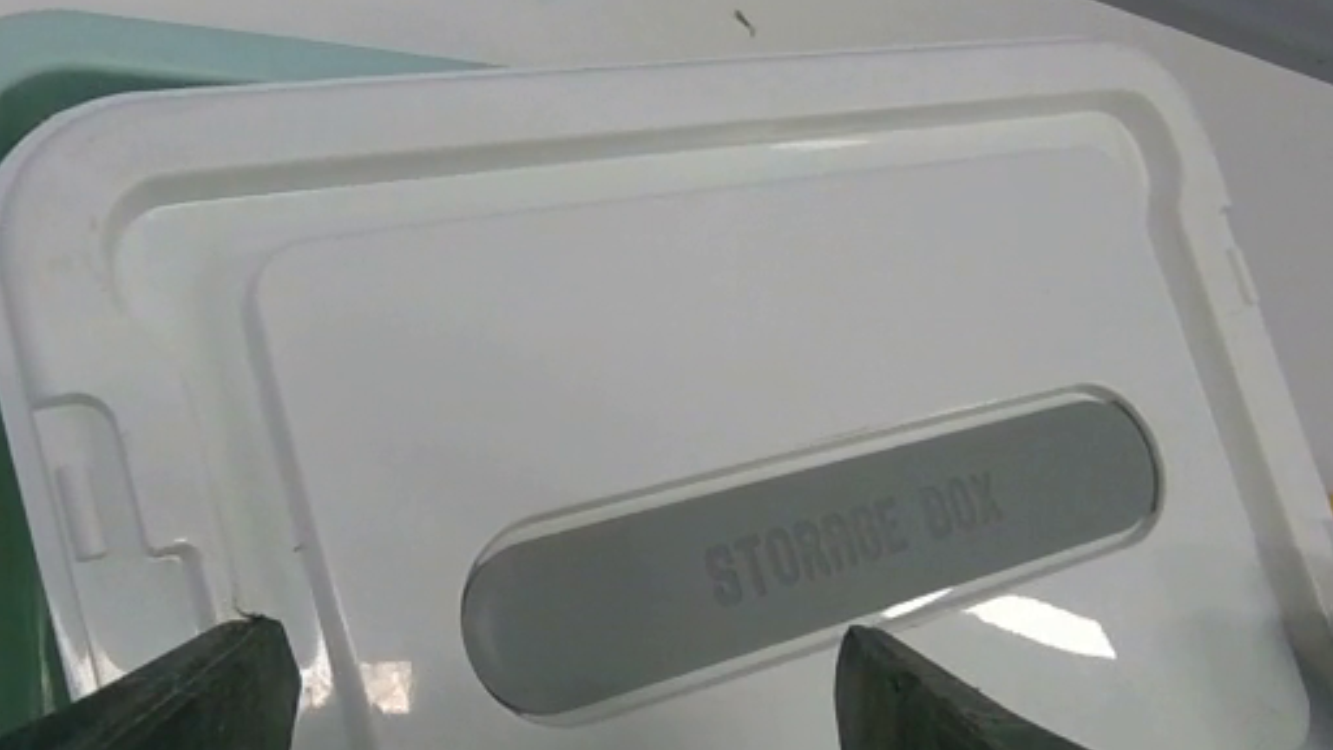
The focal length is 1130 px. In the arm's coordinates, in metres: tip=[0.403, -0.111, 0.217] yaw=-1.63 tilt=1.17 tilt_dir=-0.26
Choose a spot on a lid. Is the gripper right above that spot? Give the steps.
Lid: at (576, 381)
Going straight down, the gripper lands at: (488, 663)
Offset right in the image ≈ 0.013 m
Offset up in the image ≈ 0.047 m
Image right, in the arm's axes = (cos(yaw), sin(yaw)) = (cos(-1.63), sin(-1.63)) = (-0.059, -0.998)
Image up, in the arm's axes = (-sin(yaw), cos(yaw)) = (0.998, -0.059)
Move = offset right · image right + offset up · image up = 0.013 · (-0.059, -0.998) + 0.047 · (0.998, -0.059) = (0.046, -0.016) m
Goal = tip + move = (0.403, -0.111) + (0.046, -0.016) = (0.449, -0.127) m
Distance to move = √(0.046² + (-0.016)²) = 0.049 m
Lined up (within 0.02 m)? 0.049 ≥ 0.02, so no
